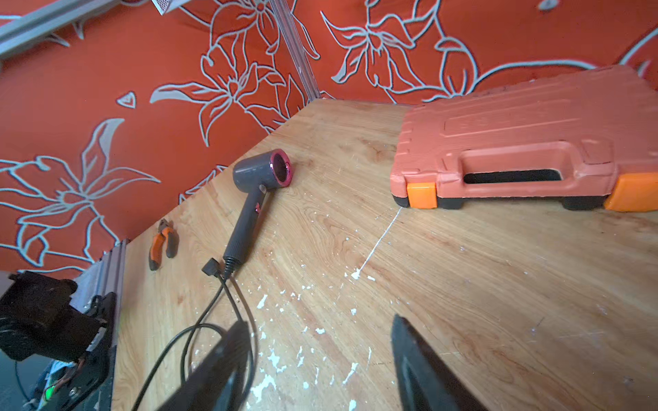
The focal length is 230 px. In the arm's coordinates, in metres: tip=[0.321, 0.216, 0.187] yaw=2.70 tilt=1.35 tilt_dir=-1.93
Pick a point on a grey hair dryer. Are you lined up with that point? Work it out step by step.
Grey hair dryer: at (256, 174)
Going straight down, the gripper lands: below the picture
Gap right in the picture ≈ -0.188 m
Gap up in the picture ≈ 0.356 m
Picture right, in the arm's axes = (cos(yaw), sin(yaw)) = (cos(2.70), sin(2.70)) = (-0.904, 0.427)
Picture up, in the arm's axes = (-sin(yaw), cos(yaw)) = (-0.427, -0.904)
Move = gap right · picture right + gap up · picture up = -0.188 · (-0.904, 0.427) + 0.356 · (-0.427, -0.904) = (0.018, -0.402) m
New position = tip + move = (0.321, 0.216) + (0.018, -0.402) = (0.339, -0.186) m
Length of the move = √(0.018² + (-0.402)²) = 0.402 m
Lined up (within 0.02 m)? 0.402 ≥ 0.02, so no
